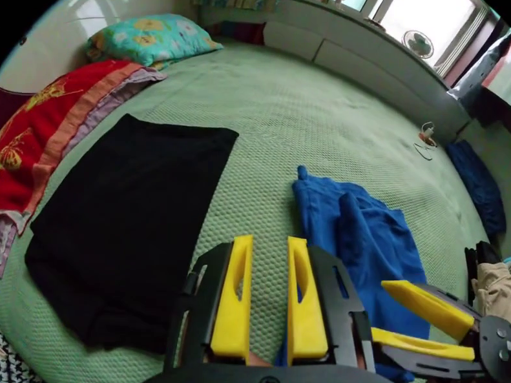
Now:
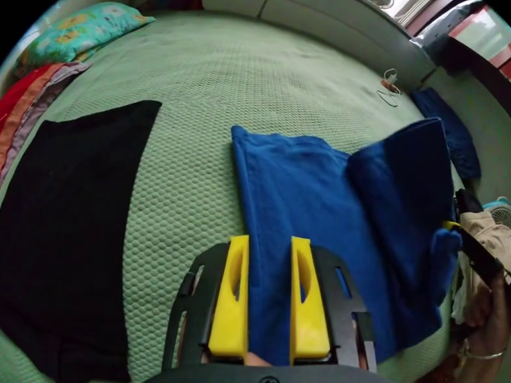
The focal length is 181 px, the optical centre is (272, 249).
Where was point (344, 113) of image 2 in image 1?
[382, 165]
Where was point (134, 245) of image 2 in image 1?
[206, 240]
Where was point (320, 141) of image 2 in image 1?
[360, 189]
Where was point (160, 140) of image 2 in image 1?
[237, 165]
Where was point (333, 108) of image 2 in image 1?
[373, 160]
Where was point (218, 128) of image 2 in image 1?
[282, 165]
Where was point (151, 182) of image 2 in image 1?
[228, 196]
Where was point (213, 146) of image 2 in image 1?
[278, 180]
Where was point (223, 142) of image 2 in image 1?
[286, 178]
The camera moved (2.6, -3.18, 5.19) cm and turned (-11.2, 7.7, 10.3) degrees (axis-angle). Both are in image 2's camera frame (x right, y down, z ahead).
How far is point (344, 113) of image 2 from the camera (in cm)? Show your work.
Same point in image 1: (382, 165)
Lens distortion: too large to triangulate
Depth ≈ 36.2 cm
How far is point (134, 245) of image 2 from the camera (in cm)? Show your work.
Same point in image 1: (206, 240)
Lens distortion: too large to triangulate
Depth ≈ 16.1 cm
